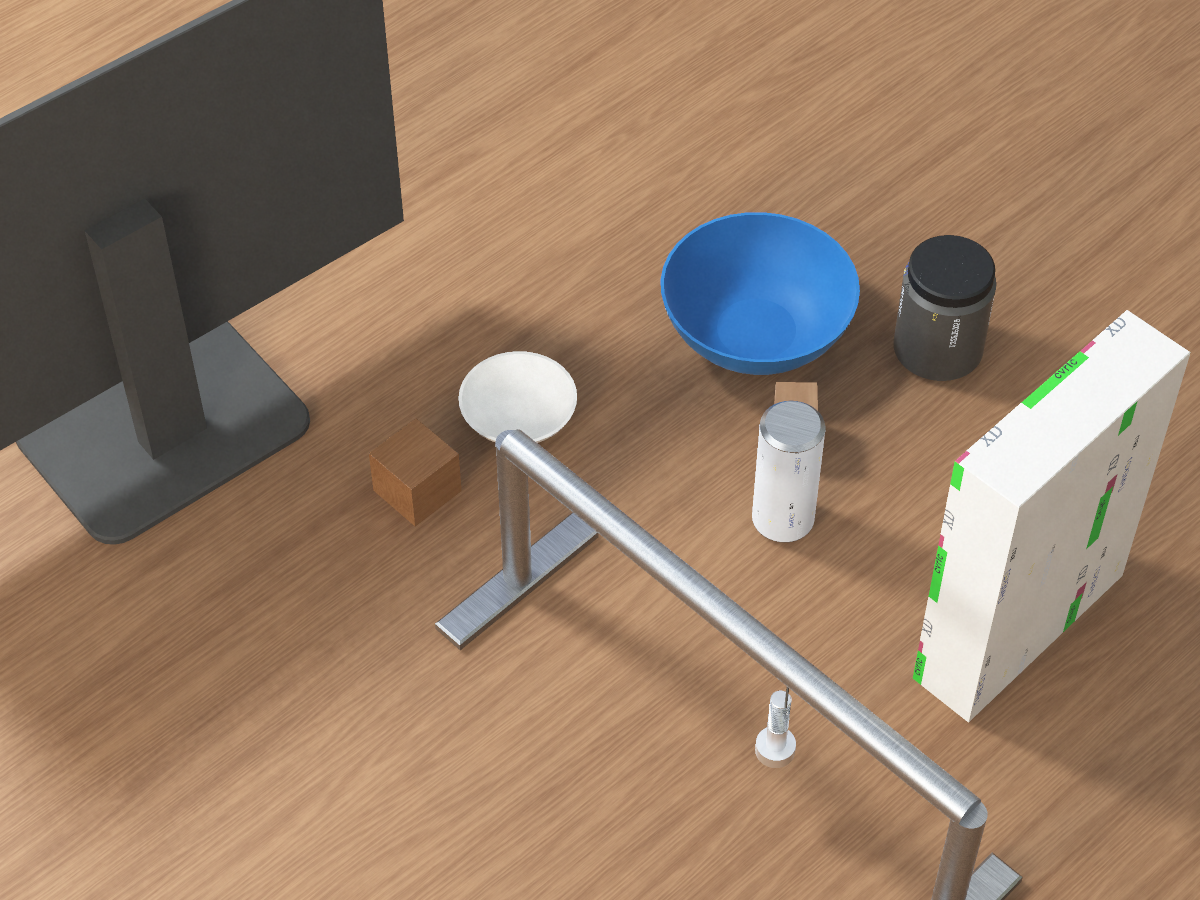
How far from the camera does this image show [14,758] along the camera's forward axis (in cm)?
190.1

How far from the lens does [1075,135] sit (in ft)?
7.607

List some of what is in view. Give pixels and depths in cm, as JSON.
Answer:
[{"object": "cube", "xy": [415, 472], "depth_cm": 200.5}, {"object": "monitor", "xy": [181, 246], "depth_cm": 195.4}]

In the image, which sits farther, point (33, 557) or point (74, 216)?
point (33, 557)

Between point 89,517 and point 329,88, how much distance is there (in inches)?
16.50

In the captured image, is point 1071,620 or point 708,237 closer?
point 1071,620

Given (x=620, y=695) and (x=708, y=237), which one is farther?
(x=708, y=237)

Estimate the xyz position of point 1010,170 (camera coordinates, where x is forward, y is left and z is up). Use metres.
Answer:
(2.290, -0.393, 0.267)

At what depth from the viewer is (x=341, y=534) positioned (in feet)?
6.668

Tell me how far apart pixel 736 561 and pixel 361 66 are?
51.5 centimetres

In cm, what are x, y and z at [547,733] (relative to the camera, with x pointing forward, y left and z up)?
(191.4, 4.2, -22.7)

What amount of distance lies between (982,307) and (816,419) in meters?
0.221

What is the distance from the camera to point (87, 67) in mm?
2377

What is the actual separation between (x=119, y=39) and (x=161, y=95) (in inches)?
24.01

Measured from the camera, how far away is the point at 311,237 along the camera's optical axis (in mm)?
2056

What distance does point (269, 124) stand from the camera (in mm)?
1928

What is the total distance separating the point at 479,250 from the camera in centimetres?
222.9

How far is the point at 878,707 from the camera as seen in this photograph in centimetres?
192.9
